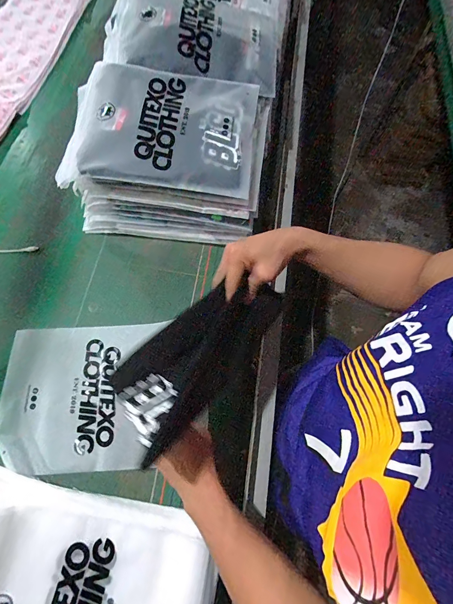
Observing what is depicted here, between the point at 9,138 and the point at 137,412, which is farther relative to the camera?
the point at 9,138

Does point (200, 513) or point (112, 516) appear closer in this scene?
point (200, 513)

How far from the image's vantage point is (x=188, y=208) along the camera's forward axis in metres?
0.563

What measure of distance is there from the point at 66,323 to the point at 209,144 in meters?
0.431

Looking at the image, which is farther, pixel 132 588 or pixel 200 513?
pixel 132 588

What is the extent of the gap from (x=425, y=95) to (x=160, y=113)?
0.697 metres

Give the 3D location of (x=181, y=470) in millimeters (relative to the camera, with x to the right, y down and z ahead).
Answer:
(-61, 230, 408)

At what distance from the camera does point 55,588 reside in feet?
1.368

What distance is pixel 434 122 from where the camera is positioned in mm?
780

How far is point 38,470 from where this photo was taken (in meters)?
0.486

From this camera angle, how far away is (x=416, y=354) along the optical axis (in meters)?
0.266

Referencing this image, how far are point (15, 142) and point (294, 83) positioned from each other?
29.18 inches

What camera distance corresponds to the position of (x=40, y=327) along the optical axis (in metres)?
0.590

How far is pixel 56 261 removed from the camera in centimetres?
64.0

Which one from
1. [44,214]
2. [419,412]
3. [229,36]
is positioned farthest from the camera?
[44,214]

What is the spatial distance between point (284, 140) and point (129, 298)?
1.711 ft

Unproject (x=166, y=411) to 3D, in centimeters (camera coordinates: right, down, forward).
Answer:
(-8.0, 14.6, 39.8)

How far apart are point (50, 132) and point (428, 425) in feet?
3.174

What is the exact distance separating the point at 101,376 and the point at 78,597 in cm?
30.7

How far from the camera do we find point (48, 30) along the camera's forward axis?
2.850ft

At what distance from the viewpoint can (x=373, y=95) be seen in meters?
0.807

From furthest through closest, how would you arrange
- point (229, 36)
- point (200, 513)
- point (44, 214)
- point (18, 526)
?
1. point (44, 214)
2. point (229, 36)
3. point (18, 526)
4. point (200, 513)

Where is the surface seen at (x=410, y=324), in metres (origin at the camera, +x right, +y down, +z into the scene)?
(0.168, 0.021, 0.272)
